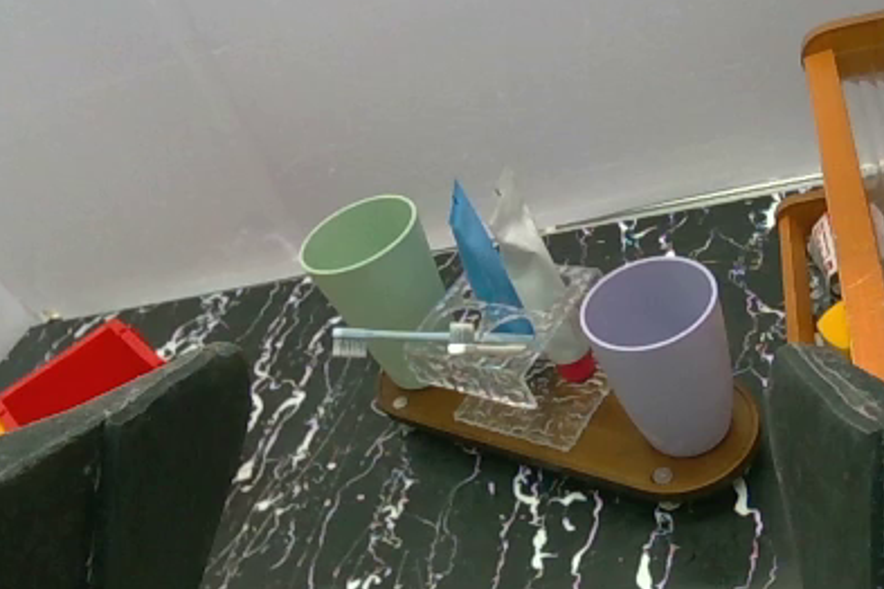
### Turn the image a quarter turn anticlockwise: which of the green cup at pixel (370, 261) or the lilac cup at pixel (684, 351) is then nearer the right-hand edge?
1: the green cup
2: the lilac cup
2: the lilac cup

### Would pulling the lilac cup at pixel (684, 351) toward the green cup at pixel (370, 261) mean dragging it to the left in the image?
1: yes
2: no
1: yes

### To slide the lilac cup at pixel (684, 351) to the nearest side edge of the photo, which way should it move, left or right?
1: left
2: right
2: right

